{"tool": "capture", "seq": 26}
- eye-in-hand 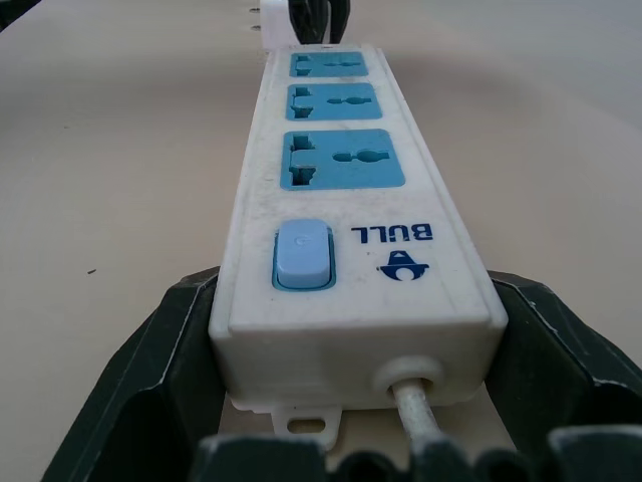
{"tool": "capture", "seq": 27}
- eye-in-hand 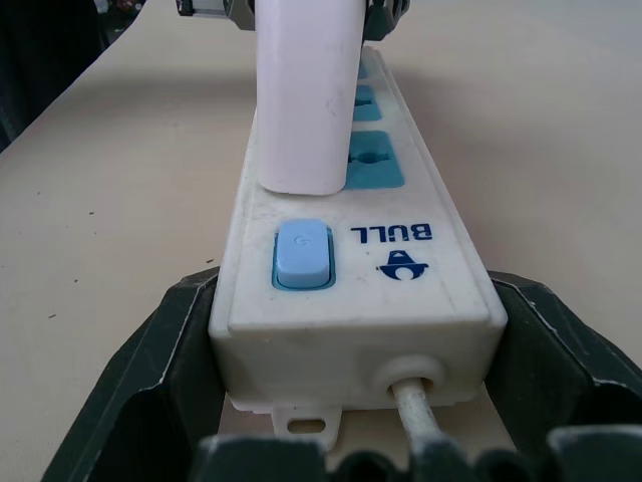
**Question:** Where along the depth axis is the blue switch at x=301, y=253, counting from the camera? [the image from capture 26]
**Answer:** 8 cm

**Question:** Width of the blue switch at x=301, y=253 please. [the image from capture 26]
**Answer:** 1 cm

